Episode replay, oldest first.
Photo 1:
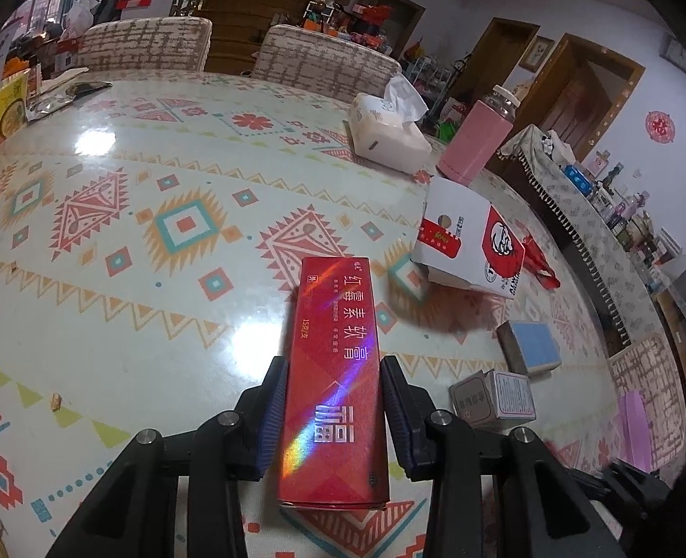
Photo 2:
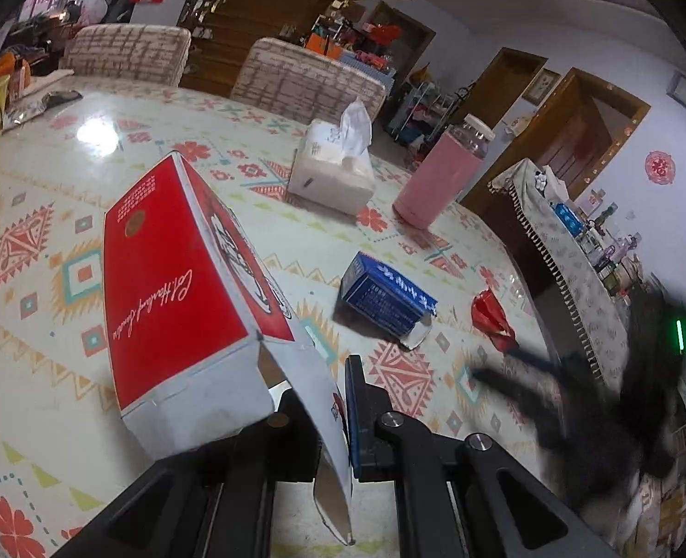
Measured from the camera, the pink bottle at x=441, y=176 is 35.2 centimeters away.
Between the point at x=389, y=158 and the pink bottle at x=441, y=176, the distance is 282.0 centimeters.
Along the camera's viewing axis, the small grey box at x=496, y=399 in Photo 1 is 14.6 centimeters out.
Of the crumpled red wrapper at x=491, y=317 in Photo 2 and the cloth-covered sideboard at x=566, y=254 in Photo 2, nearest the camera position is the crumpled red wrapper.
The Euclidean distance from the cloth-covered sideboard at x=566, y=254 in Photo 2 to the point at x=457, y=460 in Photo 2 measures 139.8 centimeters.
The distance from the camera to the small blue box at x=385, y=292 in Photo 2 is 23.2 centimeters.
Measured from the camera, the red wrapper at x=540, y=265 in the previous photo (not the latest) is 35.9 centimeters away.
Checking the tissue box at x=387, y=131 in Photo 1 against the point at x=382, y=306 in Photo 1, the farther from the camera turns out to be the tissue box at x=387, y=131 in Photo 1.
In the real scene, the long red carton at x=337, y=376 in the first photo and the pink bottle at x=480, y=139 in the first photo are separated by 41.8 centimeters, point to point.
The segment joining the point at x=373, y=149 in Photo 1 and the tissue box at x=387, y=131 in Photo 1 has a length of 3.1 centimeters.
